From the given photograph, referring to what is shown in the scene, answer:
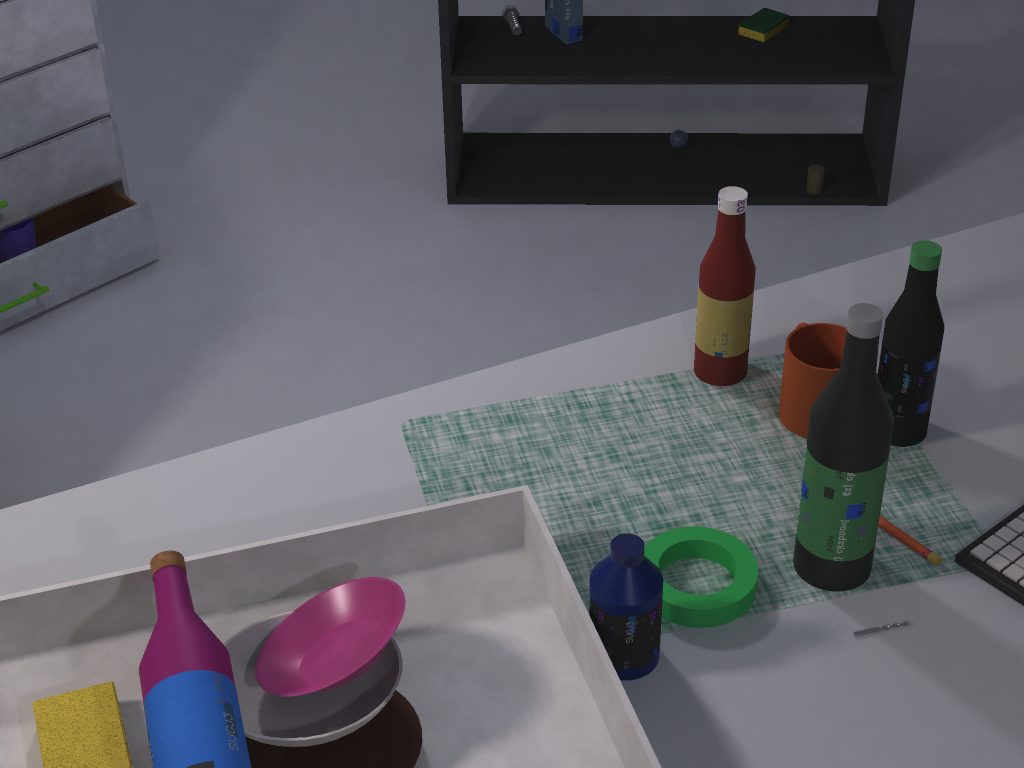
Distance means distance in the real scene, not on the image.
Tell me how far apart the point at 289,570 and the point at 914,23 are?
2.910 metres

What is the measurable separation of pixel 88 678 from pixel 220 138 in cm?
228.4

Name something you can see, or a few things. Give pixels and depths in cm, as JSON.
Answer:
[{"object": "pen", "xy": [909, 541], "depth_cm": 168.4}]

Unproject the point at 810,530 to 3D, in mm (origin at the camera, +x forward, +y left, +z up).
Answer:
(1614, -282, -139)

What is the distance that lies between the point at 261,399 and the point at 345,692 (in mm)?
1494

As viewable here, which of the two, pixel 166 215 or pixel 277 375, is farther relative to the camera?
pixel 166 215

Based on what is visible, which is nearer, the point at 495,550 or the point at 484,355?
the point at 495,550

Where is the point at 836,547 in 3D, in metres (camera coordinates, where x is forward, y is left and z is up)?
(1.608, -0.306, -0.154)

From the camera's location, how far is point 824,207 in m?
3.427

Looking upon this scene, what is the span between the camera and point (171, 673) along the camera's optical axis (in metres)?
1.387

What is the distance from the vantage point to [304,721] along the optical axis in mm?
1484

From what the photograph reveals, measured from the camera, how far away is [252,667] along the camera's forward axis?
1.530 m

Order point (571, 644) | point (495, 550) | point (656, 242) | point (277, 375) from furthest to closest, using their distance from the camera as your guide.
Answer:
point (656, 242) → point (277, 375) → point (495, 550) → point (571, 644)

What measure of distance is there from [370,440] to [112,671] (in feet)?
1.306

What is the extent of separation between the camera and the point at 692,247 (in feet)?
10.887

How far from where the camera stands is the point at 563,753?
1.486m

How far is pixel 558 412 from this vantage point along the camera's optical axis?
1.869 m

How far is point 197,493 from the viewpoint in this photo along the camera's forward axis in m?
1.773
